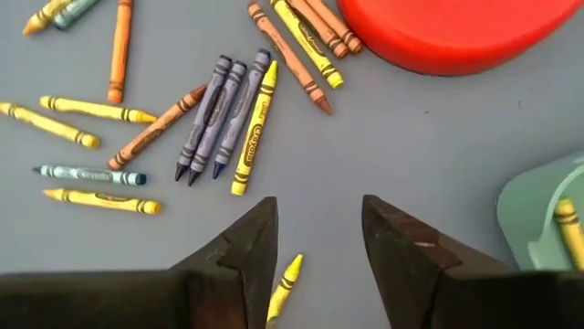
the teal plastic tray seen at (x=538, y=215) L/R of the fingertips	right
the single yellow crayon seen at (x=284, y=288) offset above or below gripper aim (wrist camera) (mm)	down 88
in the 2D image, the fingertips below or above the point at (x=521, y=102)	below
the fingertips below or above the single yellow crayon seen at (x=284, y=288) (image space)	above
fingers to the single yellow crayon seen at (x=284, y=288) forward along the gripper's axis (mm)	59
